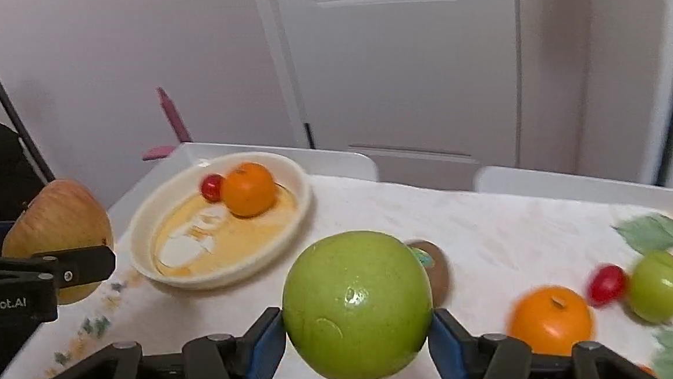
Which is nearer to bumping into the bottom border of the picture: the mandarin at (249, 190) or the orange at (551, 319)?
a) the mandarin
b) the orange
Answer: b)
To move the orange at (551, 319) onto the spot of the mandarin at (249, 190) by the shortest path, which way does it go in the image, left or right?
a) left
b) right
Answer: a)
The orange at (551, 319) sits toward which compass direction, east or west, if this photo was taken with the camera level and looking south?
a) west
b) east
Answer: a)
Considering only the cherry tomato at (213, 185) and the orange at (551, 319), is the cherry tomato at (213, 185) in the foreground or the background?
a) the background
b) the foreground
Answer: a)
